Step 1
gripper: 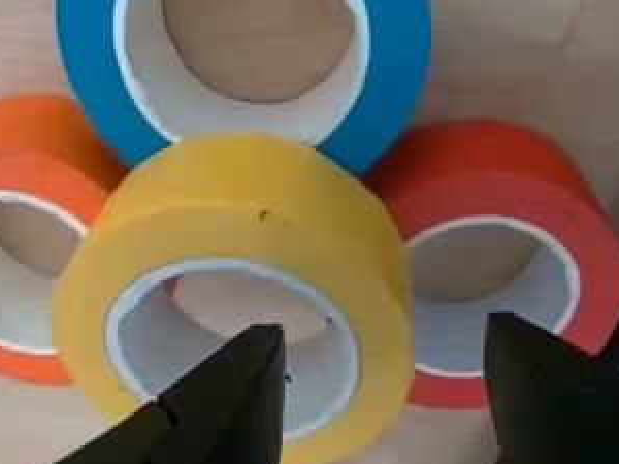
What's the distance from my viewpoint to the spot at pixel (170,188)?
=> 10.1 centimeters
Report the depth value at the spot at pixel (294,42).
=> 13.1 centimeters
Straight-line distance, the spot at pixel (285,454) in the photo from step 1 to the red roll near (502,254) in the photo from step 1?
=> 6.9 centimeters
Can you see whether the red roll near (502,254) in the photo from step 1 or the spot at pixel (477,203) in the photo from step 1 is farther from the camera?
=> The red roll near (502,254) in the photo from step 1
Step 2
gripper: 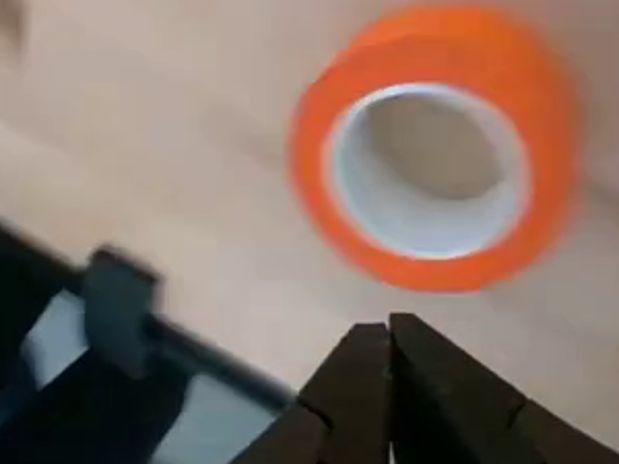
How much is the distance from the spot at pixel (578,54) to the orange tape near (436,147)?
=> 3.9 centimeters
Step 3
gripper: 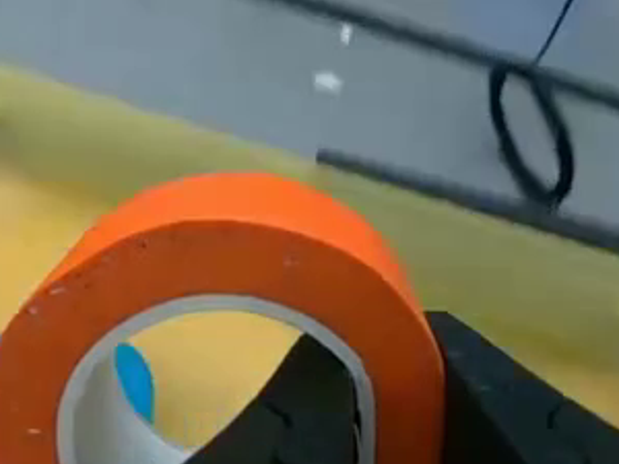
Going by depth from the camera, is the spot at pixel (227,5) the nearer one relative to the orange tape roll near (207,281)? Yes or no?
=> No
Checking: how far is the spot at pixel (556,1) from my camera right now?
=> 177.9 centimeters
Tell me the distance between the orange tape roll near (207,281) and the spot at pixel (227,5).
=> 164.3 centimeters
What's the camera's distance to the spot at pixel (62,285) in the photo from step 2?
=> 25.1 centimeters
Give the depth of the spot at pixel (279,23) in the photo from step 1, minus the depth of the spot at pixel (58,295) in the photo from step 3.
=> 5.0 centimeters
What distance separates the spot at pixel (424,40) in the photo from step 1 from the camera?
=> 10.5 centimeters
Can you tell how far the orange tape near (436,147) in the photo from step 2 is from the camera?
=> 16.5 centimeters
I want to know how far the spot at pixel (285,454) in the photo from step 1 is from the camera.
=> 12.2 centimeters
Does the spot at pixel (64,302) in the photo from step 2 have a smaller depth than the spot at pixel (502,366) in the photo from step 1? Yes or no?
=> No
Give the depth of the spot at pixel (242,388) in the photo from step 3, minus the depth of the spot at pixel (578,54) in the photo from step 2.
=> 9.2 centimeters
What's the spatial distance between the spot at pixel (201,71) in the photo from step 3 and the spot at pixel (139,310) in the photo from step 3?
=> 146.9 centimeters
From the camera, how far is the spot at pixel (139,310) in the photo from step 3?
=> 8.0 centimeters
